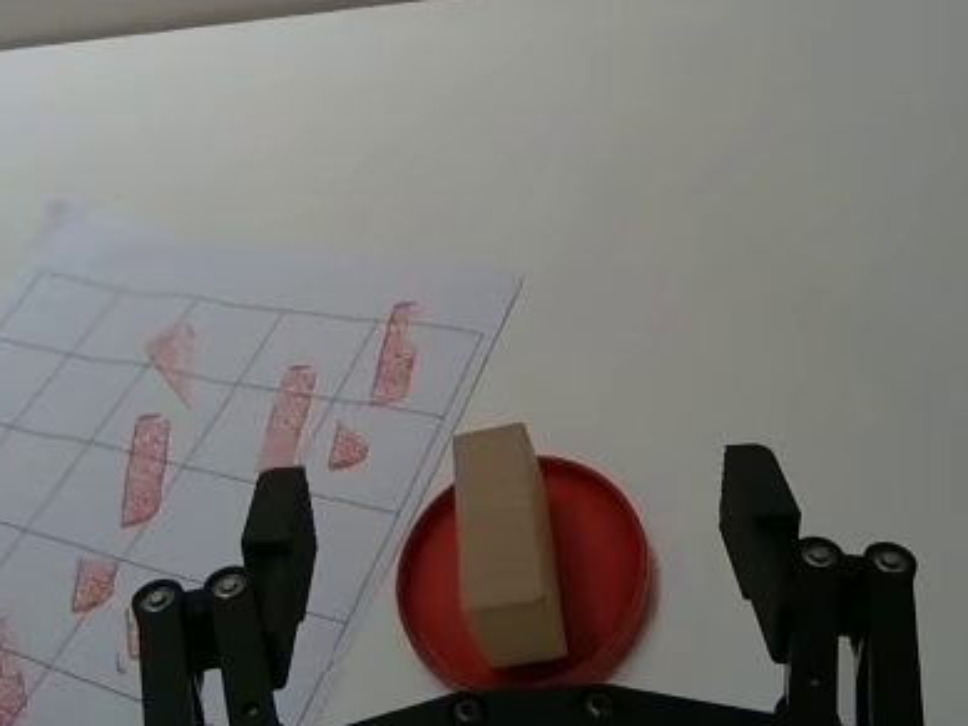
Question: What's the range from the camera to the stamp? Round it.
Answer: I'd estimate 8 inches.

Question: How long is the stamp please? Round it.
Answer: It's 2 inches long.

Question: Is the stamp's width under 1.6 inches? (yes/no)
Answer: yes

